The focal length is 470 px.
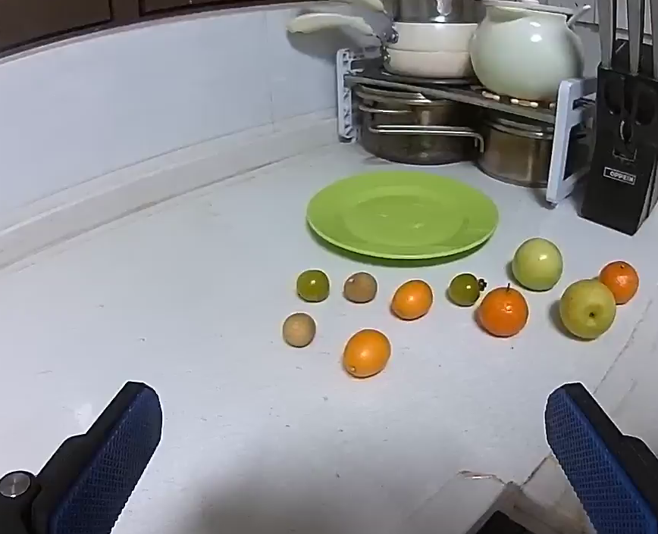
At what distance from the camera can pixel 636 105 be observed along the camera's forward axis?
1.345 feet

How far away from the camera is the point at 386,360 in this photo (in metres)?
0.342

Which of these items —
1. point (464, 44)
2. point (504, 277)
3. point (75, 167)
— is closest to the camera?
point (504, 277)

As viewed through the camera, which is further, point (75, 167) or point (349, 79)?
point (349, 79)

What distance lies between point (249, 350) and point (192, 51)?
0.451m

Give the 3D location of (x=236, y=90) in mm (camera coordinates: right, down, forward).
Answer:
(-144, -268, 666)

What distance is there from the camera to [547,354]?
34.3 cm

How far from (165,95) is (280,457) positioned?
1.702ft

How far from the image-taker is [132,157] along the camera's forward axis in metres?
0.602

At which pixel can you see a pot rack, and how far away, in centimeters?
[434, 95], 61.8 centimeters

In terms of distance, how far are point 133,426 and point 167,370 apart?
284mm

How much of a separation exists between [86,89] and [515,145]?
1.931 ft

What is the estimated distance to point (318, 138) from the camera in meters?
0.786

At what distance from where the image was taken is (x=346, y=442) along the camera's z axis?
29.2cm

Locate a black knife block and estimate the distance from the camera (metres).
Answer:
(623, 134), 0.456 metres

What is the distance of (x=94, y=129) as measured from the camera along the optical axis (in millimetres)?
549

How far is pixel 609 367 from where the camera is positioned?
1.052 ft

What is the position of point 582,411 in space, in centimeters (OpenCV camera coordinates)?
(5.4, 3.2, 8.7)

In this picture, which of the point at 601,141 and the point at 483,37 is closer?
the point at 601,141

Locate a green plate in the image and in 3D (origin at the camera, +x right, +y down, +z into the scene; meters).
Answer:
(350, 216), at (0.026, -0.061, 0.555)
